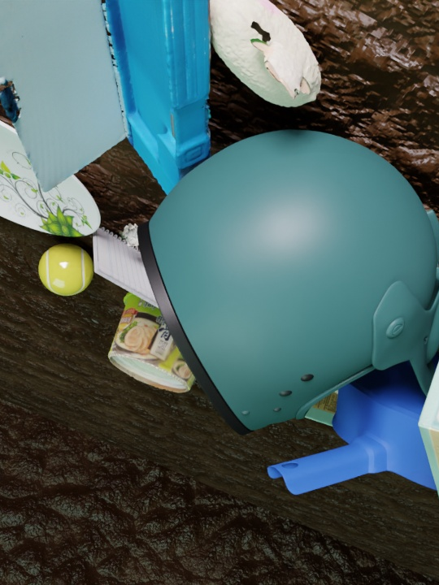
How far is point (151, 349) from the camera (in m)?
0.964
